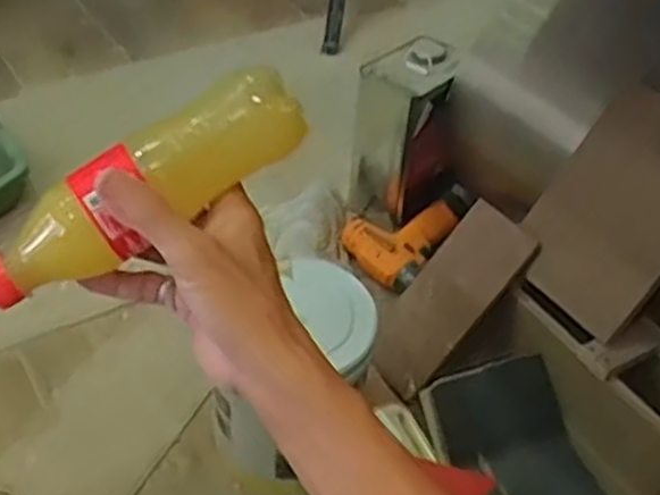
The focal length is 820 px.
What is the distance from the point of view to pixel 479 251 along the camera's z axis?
0.978 metres

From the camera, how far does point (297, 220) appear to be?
117.5cm

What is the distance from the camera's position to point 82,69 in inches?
58.86

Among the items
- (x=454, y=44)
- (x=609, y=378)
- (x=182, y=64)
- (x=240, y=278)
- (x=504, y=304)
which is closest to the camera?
(x=240, y=278)

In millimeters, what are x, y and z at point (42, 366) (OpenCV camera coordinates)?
(-347, 143, 992)

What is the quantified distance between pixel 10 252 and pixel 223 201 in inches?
4.38

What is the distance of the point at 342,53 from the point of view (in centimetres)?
152.2

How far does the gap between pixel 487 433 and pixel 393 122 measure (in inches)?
16.81

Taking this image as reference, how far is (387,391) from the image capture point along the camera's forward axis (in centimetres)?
100.9

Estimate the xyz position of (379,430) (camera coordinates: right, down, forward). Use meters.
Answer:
(0.025, 0.090, 0.405)

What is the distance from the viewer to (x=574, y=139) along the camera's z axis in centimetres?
102.9

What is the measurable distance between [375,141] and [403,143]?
5.5cm

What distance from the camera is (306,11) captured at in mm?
1761

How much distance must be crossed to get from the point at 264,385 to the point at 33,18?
1.373 m

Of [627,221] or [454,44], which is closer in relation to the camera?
[627,221]

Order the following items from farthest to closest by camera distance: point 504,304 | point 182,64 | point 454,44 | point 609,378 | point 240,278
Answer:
point 182,64 > point 454,44 > point 504,304 > point 609,378 > point 240,278

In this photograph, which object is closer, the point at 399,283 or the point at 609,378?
the point at 609,378

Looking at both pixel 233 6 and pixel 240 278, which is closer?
pixel 240 278

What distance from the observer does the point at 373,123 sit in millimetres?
1145

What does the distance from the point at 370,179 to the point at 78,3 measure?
78.7 cm

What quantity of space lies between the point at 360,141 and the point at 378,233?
0.137m

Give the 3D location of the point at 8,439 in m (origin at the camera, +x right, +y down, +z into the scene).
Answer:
(-0.358, 0.214, 0.915)

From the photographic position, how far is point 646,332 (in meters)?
0.950
